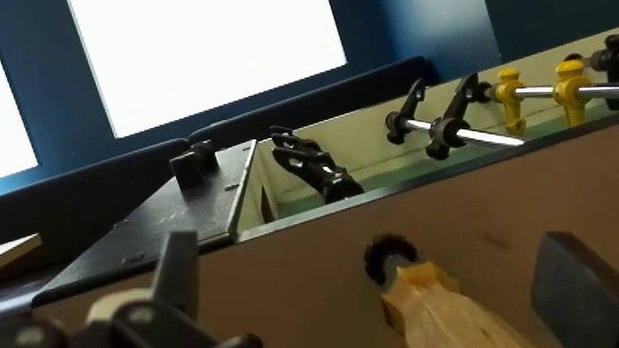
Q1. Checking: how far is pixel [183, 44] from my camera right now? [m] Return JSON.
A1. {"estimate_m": 3.39}

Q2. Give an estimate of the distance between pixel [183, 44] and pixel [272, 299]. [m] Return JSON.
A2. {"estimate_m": 3.22}

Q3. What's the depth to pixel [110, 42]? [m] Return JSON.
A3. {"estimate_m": 3.35}

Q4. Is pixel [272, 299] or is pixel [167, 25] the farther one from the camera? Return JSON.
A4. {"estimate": "pixel [167, 25]"}

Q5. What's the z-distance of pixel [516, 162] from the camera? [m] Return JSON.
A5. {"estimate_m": 0.35}

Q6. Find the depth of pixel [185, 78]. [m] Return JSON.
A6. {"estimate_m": 3.40}

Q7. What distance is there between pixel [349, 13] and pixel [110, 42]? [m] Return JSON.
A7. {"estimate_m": 1.31}

